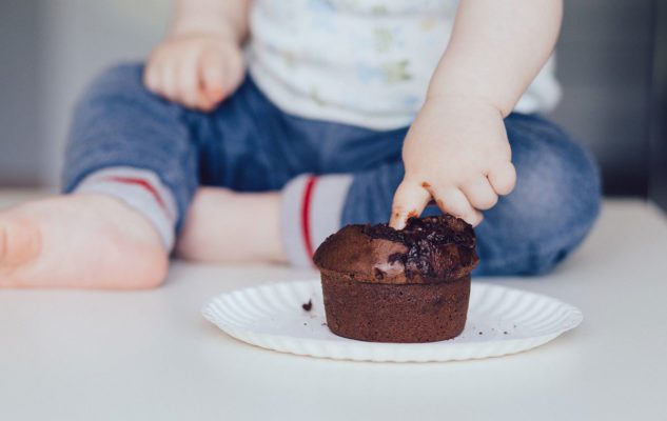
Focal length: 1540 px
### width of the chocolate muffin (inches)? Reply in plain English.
Around 2.8 inches, I'd say.

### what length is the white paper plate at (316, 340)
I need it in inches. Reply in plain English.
Probably 6.8 inches.

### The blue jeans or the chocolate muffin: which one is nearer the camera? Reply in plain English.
The chocolate muffin, it seems.

